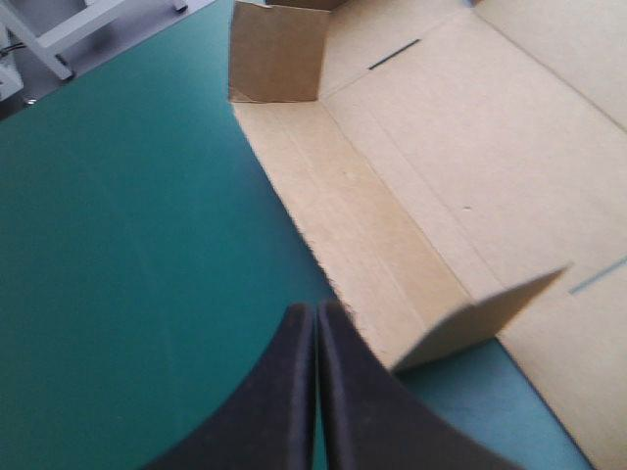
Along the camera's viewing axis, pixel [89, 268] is 0.470 m out.
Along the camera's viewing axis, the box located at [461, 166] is 0.415 m out.
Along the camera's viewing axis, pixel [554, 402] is 0.313 m out.
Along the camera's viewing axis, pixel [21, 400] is 0.422 m out.
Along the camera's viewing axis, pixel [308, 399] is 0.088 m out.
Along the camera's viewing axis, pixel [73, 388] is 0.413 m out.
